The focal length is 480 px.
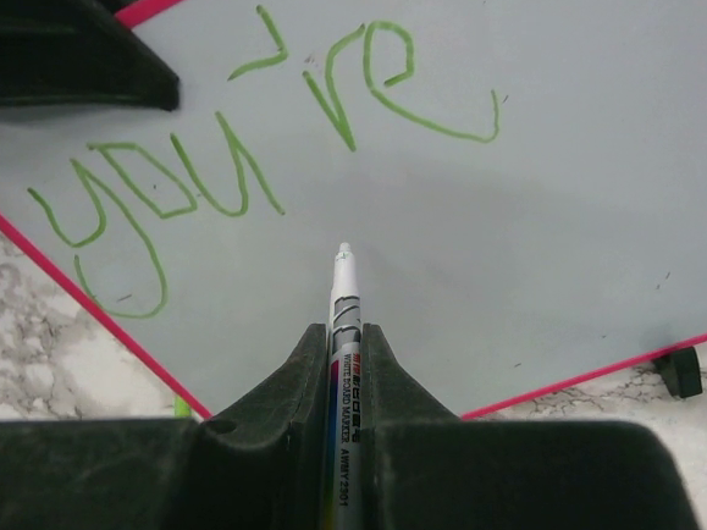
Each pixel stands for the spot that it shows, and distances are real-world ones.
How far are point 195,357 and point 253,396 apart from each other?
186mm

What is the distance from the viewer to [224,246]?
0.221 metres

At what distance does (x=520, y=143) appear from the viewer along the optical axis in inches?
7.92

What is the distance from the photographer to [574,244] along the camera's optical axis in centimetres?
23.4

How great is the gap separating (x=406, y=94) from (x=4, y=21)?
133mm

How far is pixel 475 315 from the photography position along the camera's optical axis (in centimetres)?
25.9

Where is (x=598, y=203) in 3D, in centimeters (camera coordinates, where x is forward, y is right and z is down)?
(22.0, 11.5, -2.9)

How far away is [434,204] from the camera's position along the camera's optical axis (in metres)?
0.217

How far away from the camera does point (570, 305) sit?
258mm

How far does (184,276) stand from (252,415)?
16.2 centimetres

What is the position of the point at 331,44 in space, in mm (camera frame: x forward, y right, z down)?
(172, -8, -79)

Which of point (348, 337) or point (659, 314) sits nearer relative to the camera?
point (348, 337)

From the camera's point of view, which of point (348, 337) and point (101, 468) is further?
point (348, 337)

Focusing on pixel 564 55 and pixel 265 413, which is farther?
pixel 564 55

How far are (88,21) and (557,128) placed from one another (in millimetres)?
176

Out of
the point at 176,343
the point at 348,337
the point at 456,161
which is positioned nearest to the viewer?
the point at 348,337

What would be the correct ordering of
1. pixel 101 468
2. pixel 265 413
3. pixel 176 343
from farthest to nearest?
1. pixel 176 343
2. pixel 265 413
3. pixel 101 468

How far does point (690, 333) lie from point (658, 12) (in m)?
0.190

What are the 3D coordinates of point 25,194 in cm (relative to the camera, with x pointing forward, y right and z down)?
(20.2, -13.6, -2.9)

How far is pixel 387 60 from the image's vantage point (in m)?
0.178

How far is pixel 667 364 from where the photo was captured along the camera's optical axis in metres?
0.283

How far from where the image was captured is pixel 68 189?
0.660 ft

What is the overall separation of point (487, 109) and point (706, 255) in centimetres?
15.1
